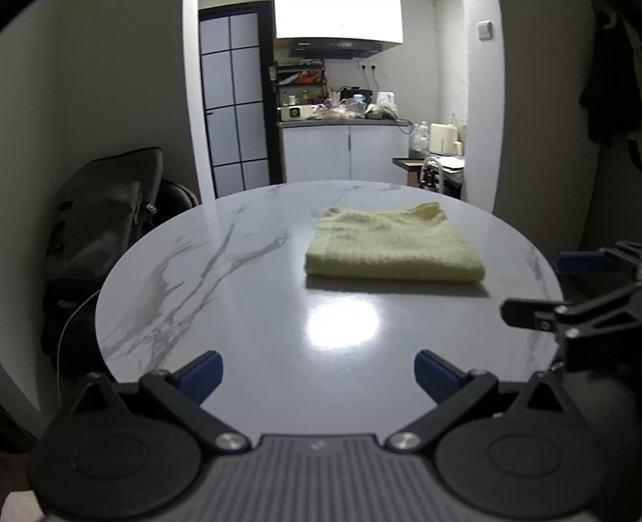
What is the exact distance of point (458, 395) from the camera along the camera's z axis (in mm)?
76

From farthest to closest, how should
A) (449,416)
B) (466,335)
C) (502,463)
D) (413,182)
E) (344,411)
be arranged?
(413,182) > (466,335) > (344,411) > (449,416) > (502,463)

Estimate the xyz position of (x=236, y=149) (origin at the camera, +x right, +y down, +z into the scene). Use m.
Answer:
(-0.730, -1.191, 2.377)

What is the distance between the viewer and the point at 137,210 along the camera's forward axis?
0.652 metres

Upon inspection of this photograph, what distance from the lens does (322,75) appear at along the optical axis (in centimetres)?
202.9

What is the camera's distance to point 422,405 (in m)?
0.156

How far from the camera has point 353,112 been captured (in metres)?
1.984

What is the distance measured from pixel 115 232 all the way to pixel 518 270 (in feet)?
2.674

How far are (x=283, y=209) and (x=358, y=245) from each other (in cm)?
20.3

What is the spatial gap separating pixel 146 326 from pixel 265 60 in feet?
8.556

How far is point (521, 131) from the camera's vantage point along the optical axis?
90.9 cm

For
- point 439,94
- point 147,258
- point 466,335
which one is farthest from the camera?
point 439,94

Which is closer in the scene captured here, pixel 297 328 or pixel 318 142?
pixel 297 328

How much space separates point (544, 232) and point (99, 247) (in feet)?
6.086

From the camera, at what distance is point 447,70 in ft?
6.673

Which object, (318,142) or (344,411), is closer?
(344,411)

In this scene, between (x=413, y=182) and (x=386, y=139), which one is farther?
(x=386, y=139)

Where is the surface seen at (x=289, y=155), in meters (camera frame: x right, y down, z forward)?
(-0.209, -0.918, 1.983)

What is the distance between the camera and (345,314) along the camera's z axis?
231 millimetres

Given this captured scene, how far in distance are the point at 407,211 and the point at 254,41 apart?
2.552m

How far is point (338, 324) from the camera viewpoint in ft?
0.728

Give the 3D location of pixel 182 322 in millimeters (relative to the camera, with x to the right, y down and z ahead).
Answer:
(-114, 32, 229)

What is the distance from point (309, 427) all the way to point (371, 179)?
2266 mm
